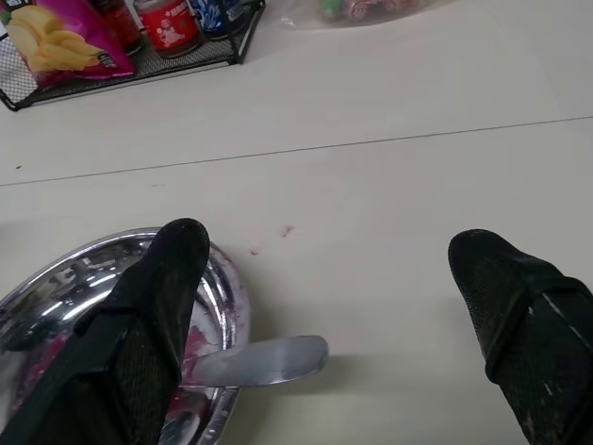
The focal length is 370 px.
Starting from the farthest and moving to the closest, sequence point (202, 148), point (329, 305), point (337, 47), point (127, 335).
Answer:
1. point (337, 47)
2. point (202, 148)
3. point (329, 305)
4. point (127, 335)

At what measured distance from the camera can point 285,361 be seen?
11.5 centimetres

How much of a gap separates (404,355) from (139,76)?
1.365 feet

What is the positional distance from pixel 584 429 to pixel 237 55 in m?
0.397

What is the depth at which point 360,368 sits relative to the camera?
142 millimetres

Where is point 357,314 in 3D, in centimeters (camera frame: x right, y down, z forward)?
(2.6, 3.9, 15.8)

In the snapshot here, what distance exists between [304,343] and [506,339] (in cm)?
6.1

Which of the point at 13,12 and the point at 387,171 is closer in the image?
the point at 387,171

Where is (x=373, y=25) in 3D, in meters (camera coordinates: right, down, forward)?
(0.080, -0.203, 0.381)

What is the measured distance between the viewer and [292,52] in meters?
0.381

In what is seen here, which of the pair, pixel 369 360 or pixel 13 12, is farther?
pixel 13 12

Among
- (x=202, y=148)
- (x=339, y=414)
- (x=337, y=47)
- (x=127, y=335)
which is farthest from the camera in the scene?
(x=337, y=47)

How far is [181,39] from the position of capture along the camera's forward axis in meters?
0.430

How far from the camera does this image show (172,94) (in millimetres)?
375

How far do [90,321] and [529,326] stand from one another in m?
0.080

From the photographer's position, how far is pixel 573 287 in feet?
0.220

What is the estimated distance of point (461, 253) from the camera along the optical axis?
3.80 inches

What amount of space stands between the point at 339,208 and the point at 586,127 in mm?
147

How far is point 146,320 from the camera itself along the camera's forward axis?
0.216 feet

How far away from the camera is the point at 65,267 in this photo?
0.633 feet

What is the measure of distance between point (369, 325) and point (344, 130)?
15.3 centimetres

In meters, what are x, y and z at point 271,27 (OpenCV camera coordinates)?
(-0.029, -0.234, 0.441)
